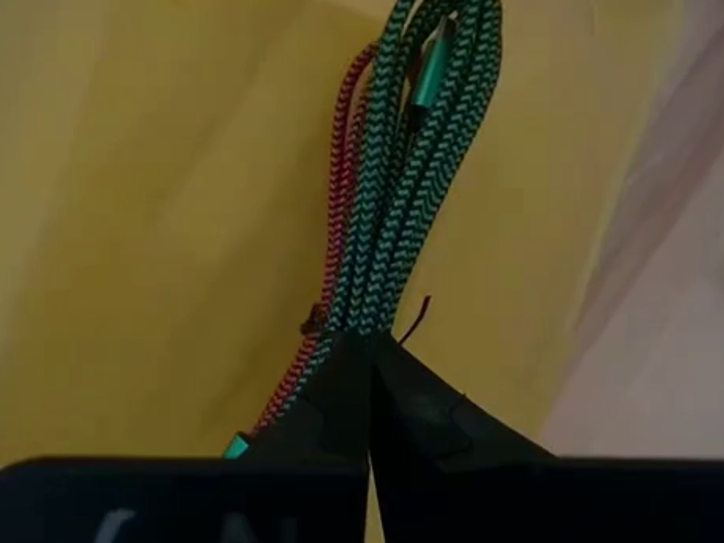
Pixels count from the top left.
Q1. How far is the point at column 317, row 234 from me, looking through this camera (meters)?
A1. 0.152 meters.

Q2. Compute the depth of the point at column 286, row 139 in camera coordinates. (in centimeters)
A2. 14.8 centimeters.

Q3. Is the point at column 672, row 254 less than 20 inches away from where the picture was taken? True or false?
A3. True.

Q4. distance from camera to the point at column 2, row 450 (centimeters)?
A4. 13.4 centimeters.

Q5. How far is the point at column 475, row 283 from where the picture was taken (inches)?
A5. 6.6 inches.

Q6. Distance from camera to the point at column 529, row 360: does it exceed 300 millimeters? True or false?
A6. False.

